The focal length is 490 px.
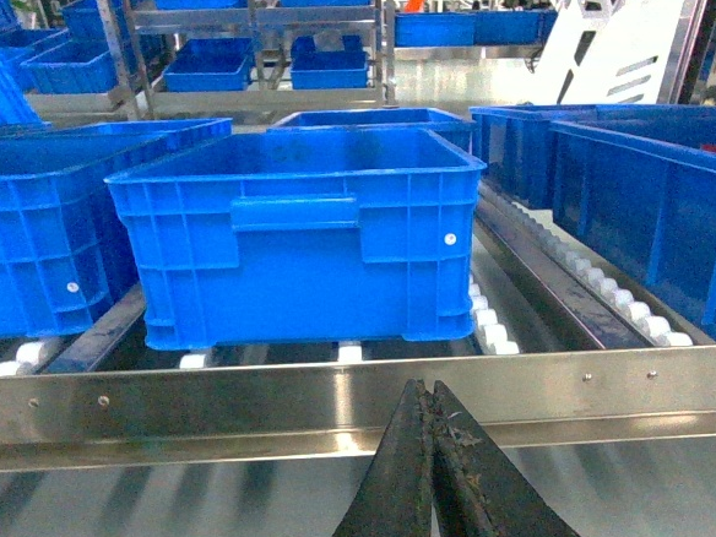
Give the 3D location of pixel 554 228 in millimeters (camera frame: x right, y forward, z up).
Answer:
(371, 914, 75)

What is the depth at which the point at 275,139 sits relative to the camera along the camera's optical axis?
810 mm

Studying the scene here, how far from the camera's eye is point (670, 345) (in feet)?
1.501

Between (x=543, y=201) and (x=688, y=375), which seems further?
(x=543, y=201)

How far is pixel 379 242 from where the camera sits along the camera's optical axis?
42.9 centimetres

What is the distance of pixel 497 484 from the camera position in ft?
0.226

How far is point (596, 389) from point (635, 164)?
30.8cm

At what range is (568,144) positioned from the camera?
0.774m

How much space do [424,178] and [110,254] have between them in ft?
1.198

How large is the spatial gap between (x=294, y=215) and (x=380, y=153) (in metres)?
0.442

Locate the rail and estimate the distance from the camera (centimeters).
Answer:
(220, 406), 42.4 centimeters

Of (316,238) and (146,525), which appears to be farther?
(146,525)

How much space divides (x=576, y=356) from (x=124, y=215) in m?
0.407

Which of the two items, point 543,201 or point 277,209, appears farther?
point 543,201

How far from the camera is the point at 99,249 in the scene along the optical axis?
53.0 centimetres

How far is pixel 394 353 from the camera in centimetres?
48.0

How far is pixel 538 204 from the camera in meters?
0.883

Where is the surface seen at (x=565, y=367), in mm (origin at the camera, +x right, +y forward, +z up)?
(181, 419, -86)
